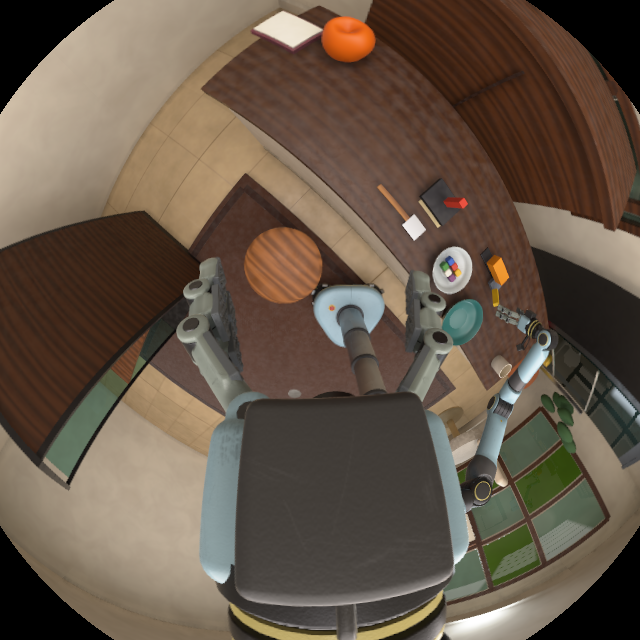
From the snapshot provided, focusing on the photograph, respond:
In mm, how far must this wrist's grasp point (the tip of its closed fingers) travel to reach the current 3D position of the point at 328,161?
653

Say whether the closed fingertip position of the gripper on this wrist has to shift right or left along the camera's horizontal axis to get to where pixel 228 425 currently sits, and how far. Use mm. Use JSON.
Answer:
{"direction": "left", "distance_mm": 23}

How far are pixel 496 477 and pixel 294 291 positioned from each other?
2.67m

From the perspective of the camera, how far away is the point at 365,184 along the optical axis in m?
0.63

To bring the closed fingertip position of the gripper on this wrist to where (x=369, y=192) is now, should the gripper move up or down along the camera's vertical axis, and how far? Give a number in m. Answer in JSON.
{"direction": "up", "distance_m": 0.384}

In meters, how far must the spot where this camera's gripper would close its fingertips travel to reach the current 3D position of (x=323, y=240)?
1.58

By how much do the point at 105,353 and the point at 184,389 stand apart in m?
1.92

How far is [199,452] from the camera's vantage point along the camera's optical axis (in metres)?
3.02

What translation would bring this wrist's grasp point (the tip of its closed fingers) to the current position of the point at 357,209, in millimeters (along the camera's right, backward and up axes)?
(122, -529, 331)

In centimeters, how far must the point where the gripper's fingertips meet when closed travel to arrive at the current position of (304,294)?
104.3

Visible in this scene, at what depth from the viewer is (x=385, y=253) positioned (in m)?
1.18

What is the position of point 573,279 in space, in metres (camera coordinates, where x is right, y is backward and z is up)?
(1.716, -0.842, 0.274)

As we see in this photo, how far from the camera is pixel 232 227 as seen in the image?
1521 mm

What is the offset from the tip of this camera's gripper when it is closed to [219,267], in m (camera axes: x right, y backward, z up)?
(-0.057, 0.022, 0.006)

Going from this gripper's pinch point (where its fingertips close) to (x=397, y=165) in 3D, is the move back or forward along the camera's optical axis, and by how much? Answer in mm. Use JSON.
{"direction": "forward", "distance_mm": 456}

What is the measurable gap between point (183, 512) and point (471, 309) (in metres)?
4.00

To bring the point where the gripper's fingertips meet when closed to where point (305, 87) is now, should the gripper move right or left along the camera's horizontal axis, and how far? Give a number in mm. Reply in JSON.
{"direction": "left", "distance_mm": 45}

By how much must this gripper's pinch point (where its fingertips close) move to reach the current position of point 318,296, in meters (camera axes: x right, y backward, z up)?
(-0.009, -1.401, 0.134)

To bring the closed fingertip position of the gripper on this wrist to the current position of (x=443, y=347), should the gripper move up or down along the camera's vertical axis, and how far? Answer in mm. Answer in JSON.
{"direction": "down", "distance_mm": 37}

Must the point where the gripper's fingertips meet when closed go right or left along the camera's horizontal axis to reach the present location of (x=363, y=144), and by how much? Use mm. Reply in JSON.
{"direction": "right", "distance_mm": 139}
